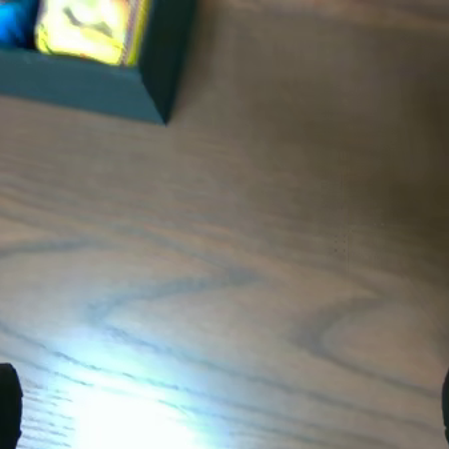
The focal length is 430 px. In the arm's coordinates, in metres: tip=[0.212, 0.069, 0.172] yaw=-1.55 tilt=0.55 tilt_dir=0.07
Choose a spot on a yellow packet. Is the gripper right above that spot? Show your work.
Yellow packet: at (91, 28)
Where the gripper would land: (234, 326)
Error right in the image ≈ -0.069 m
Error up in the image ≈ 0.148 m
Image right, in the arm's axes = (cos(yaw), sin(yaw)) = (cos(-1.55), sin(-1.55)) = (0.021, -1.000)
Image up, in the arm's axes = (-sin(yaw), cos(yaw)) = (1.000, 0.021)
Move = error right * image right + error up * image up = -0.069 * (0.021, -1.000) + 0.148 * (1.000, 0.021) = (0.147, 0.072) m
Target = tip + move = (0.212, 0.069) + (0.147, 0.072) = (0.359, 0.141) m
Distance to move = sqrt(0.147^2 + 0.072^2) = 0.164 m
Lined up (within 0.02 m)? 0.164 >= 0.02, so no
